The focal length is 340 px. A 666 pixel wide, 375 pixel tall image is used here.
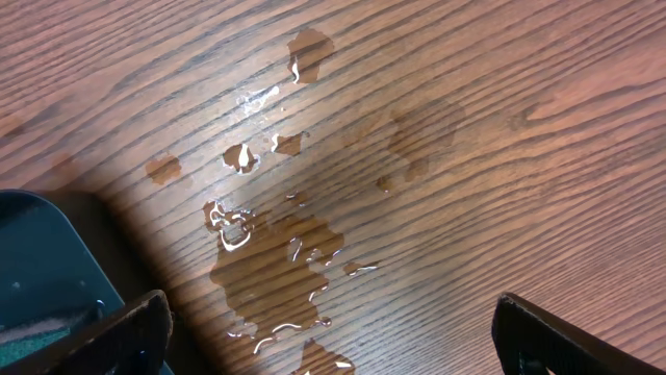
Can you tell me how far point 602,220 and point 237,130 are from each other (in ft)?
0.784

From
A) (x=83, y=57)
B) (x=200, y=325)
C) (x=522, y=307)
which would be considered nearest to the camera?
(x=522, y=307)

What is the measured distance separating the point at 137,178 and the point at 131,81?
5.3cm

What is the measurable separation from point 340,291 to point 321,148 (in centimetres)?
8.9

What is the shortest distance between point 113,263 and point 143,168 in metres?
0.053

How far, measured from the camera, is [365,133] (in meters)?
0.197

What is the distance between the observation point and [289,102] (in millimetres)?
191

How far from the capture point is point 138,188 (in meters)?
0.190

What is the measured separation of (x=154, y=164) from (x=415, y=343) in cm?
19.6

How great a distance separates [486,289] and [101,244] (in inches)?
8.85

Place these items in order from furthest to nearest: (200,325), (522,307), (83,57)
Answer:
(200,325) > (83,57) > (522,307)

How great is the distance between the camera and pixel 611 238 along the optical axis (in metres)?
0.223

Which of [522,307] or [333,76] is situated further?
[333,76]

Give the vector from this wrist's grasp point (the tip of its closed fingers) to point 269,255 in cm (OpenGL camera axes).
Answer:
(-3.6, -0.7, -10.8)

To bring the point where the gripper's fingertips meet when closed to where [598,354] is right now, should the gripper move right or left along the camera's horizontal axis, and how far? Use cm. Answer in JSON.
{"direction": "right", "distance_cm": 4.9}

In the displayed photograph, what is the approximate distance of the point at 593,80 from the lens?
0.673ft

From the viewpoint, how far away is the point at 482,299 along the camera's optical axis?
0.722ft

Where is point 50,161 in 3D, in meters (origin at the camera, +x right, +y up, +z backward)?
(-0.154, 0.013, -0.185)

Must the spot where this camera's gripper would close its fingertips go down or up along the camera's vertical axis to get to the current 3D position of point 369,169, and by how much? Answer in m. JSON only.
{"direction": "up", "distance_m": 0.045}

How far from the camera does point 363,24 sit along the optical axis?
18.9cm

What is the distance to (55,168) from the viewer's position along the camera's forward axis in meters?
0.185

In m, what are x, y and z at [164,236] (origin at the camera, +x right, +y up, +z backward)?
(-0.096, -0.029, -0.196)

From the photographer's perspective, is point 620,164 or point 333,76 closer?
point 333,76

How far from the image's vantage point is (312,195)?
7.87 inches

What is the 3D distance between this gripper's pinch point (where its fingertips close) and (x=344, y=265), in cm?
11.4

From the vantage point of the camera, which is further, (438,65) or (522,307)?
(438,65)

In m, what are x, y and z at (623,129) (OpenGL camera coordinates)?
(0.186, 0.036, -0.212)
